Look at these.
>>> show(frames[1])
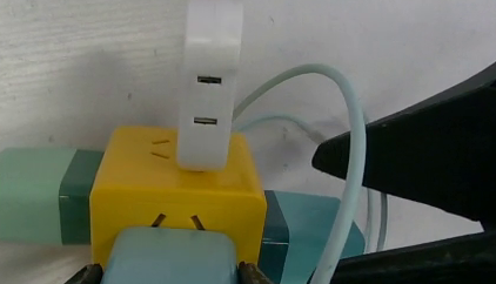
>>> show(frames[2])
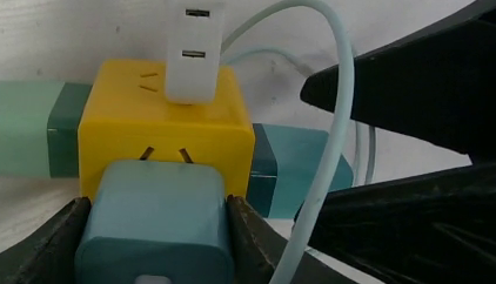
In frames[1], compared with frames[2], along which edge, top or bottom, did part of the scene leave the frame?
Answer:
bottom
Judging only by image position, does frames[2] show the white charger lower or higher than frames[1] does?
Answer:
higher
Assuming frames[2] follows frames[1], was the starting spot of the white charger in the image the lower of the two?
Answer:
yes
